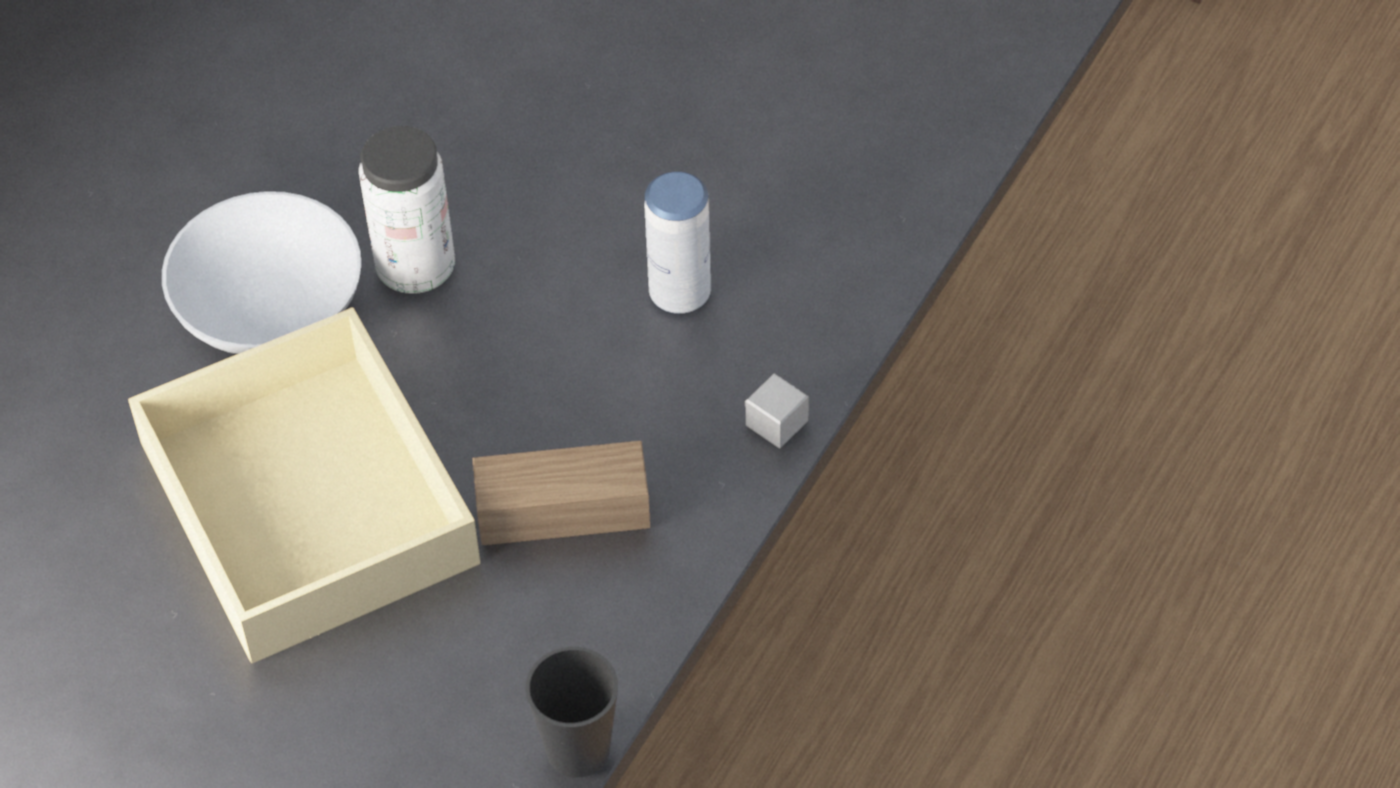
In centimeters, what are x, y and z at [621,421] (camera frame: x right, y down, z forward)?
(-6.6, 2.3, 252.3)

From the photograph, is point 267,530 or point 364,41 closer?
point 267,530

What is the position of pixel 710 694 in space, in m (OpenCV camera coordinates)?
(0.011, 0.307, 3.065)

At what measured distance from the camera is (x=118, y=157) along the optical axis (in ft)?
8.873

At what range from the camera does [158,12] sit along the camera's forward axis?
9.214 ft

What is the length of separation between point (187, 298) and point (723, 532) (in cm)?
51.5

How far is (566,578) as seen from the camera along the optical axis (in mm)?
2432

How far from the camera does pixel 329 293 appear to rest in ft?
8.517

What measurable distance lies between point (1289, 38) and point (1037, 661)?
0.931 meters

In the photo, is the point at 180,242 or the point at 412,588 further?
the point at 180,242

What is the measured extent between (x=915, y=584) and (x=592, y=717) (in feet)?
2.823

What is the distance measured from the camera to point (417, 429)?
8.017 feet

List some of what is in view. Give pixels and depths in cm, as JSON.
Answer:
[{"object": "jar", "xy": [407, 209], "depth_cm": 250.9}, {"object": "can", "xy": [678, 242], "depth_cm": 250.5}]

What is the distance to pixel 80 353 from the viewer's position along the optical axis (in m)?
2.575

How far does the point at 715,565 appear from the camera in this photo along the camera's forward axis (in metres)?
2.437

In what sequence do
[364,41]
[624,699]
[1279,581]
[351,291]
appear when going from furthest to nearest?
[1279,581] → [364,41] → [351,291] → [624,699]

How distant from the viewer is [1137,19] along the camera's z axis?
3.603m

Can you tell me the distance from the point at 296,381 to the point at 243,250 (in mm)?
149
